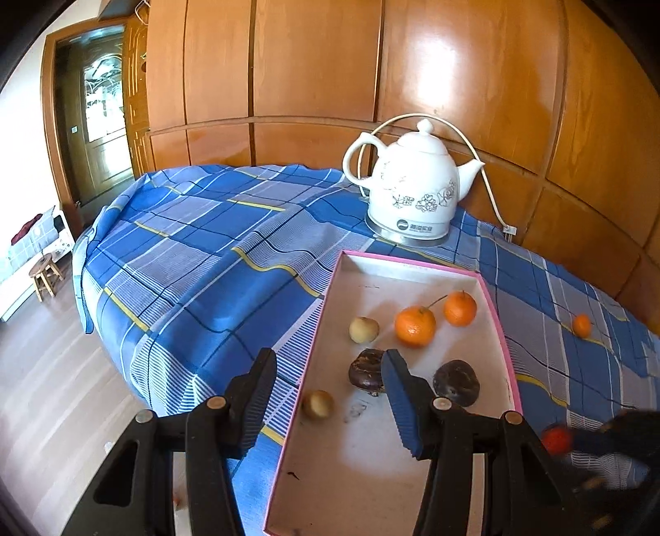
The estimated depth of the point at (x=253, y=319) from the camera is 9.2 inches.
Comparing the point at (x=533, y=375) with the point at (x=315, y=440), the object at greater depth is the point at (x=533, y=375).
Depth comparison of the point at (x=121, y=356) and the point at (x=422, y=153): the farther is the point at (x=422, y=153).
Along the camera's viewing axis, the point at (x=322, y=316) is 9.2 inches out.
Between the point at (x=514, y=366) and the point at (x=422, y=153), the distance is 12.1 inches.
As the crow flies, the point at (x=322, y=316) to the point at (x=253, y=319) is 2.6 inches.
From where the picture was taken, the point at (x=514, y=366) is about 8.3 inches away.
The vector from the point at (x=121, y=356) to the point at (x=315, y=440) has a length of 10.1 inches.
